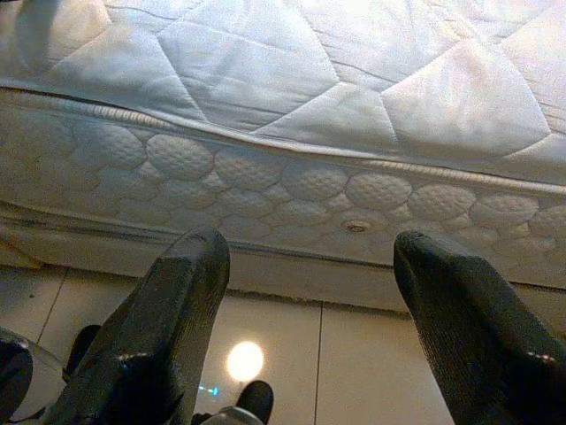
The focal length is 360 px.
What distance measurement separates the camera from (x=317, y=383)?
68.3cm

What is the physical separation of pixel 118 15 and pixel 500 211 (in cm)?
40.4

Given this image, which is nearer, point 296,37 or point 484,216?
point 296,37

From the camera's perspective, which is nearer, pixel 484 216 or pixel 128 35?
pixel 128 35

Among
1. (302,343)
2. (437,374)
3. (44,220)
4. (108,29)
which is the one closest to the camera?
(437,374)

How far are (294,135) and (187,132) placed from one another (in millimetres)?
97

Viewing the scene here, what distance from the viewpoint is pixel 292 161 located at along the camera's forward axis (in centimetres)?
33.6

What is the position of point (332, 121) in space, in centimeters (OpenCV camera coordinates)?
(4.2, -7.4, 30.1)

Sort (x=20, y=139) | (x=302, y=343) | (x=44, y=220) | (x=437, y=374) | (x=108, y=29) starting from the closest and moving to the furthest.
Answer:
(x=437, y=374), (x=108, y=29), (x=20, y=139), (x=44, y=220), (x=302, y=343)

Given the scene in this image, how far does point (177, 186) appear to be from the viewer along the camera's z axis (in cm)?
38.4

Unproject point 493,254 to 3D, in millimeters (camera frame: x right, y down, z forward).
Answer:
(278, 60, 468)

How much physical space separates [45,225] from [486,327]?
0.600m

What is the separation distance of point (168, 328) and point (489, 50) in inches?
13.41

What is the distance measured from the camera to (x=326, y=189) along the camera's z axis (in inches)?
14.48

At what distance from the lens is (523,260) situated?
47.5 cm

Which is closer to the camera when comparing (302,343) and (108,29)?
(108,29)

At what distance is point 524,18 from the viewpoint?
1.002 ft

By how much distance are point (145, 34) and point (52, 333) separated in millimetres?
643

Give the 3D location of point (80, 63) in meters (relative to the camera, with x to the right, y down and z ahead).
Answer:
(-0.164, -0.117, 0.285)

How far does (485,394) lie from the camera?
6.4 cm

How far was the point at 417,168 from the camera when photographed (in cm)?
33.6

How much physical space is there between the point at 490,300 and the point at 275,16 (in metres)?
0.277

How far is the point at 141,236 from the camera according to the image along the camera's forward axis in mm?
523
